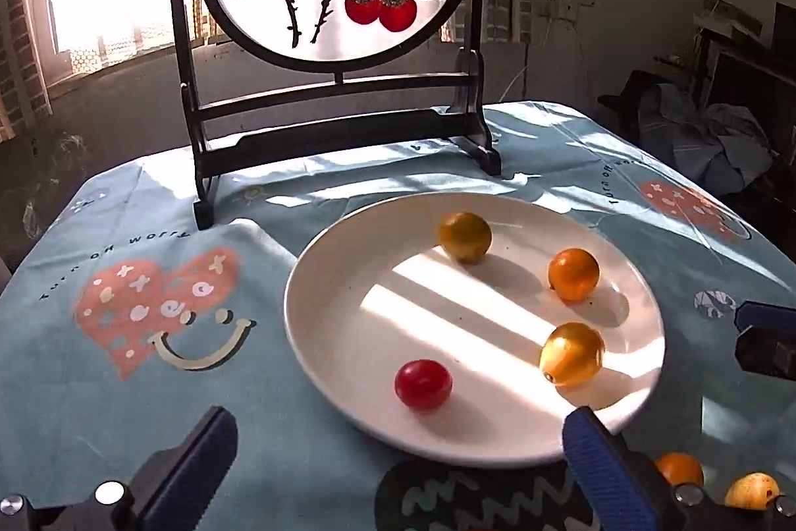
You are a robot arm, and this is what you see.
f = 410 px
the red tomato at (422,382) grasp width - 1 inch
which nearer the yellow fruit at (571,355) vs the white oval plate at (374,296) - the yellow fruit
